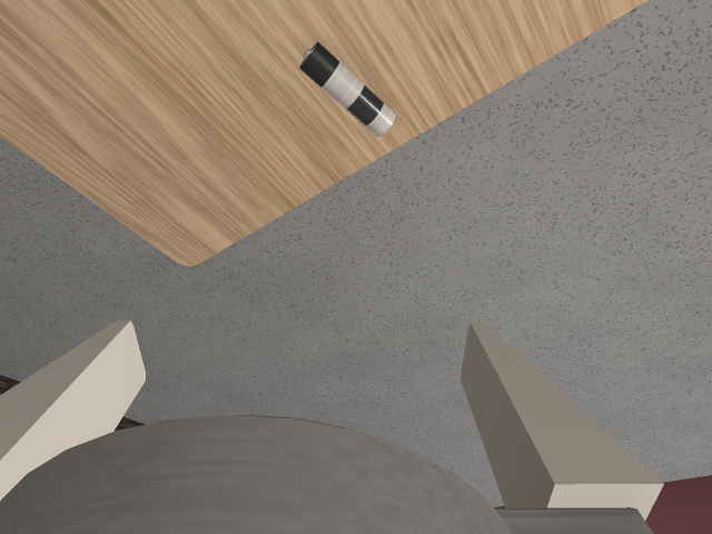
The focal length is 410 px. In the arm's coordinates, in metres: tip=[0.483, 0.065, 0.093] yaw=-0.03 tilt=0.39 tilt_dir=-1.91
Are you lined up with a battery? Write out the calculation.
Battery: at (347, 89)
Where the gripper would land: (363, 94)
Offset right in the picture ≈ -0.008 m
Offset up in the picture ≈ 0.003 m
Picture right, in the arm's axes = (cos(yaw), sin(yaw)) = (cos(-0.03), sin(-0.03)) = (1.000, -0.030)
Picture up, in the arm's axes = (-sin(yaw), cos(yaw)) = (0.030, 1.000)
Move = offset right · picture right + offset up · picture up = -0.008 · (1.000, -0.030) + 0.003 · (0.030, 1.000) = (-0.008, 0.003) m
Goal = tip + move = (0.483, 0.065) + (-0.008, 0.003) = (0.475, 0.068) m
Length of the move = √((-0.008)² + 0.003²) = 0.009 m
Lined up (within 0.02 m)? 0.009 < 0.02, so yes
